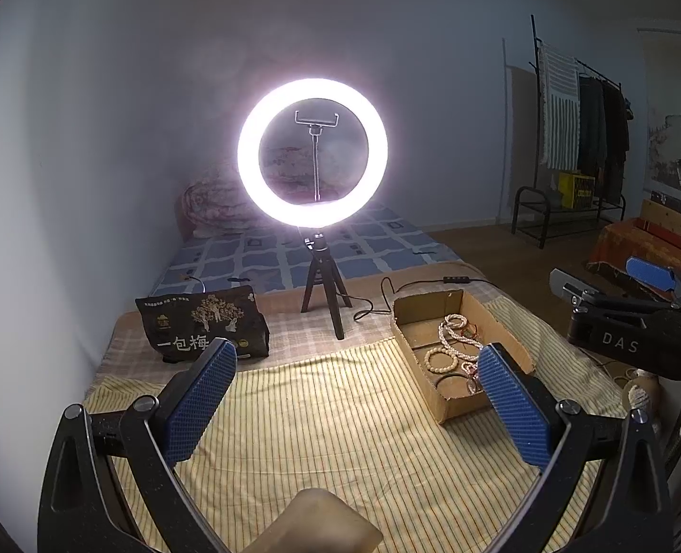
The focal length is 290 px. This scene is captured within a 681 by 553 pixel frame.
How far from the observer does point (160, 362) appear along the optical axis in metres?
0.499

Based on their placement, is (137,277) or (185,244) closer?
(137,277)

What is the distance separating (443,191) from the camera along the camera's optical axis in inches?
76.16

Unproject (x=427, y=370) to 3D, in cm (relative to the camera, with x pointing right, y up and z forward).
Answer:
(14.5, -16.1, 46.3)

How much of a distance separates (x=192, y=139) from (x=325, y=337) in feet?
4.572

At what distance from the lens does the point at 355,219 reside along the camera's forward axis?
132.0cm

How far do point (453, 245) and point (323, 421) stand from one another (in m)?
1.660

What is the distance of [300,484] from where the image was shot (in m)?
0.302

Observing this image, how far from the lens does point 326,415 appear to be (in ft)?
1.326

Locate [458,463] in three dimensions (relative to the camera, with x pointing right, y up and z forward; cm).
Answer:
(15.0, -24.8, 30.5)

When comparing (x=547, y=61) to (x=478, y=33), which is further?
(x=478, y=33)

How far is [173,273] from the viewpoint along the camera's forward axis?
0.915 meters

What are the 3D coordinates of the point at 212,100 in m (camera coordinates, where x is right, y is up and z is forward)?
(-0.743, 0.981, 1.330)

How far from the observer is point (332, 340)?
22.18 inches

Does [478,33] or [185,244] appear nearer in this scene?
[185,244]

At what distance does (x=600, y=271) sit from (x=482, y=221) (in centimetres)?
106.2

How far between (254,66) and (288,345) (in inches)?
61.22

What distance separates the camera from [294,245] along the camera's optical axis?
41.87 inches

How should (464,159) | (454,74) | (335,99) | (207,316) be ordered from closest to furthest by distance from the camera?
(335,99) < (207,316) < (454,74) < (464,159)

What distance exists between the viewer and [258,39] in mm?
1221

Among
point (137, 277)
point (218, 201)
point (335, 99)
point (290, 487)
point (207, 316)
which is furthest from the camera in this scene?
point (218, 201)

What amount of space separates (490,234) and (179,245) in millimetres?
1994

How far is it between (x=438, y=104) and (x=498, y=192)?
2.876ft
